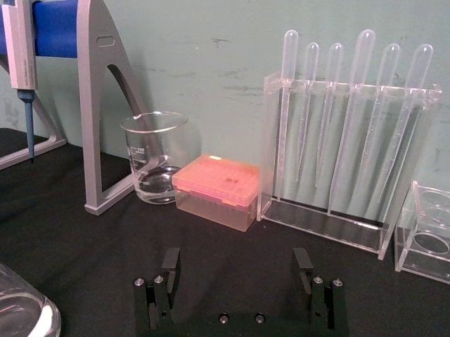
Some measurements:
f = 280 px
- object width the pink box: 11.6 centimeters
- camera-to-pink box distance: 35.2 centimeters
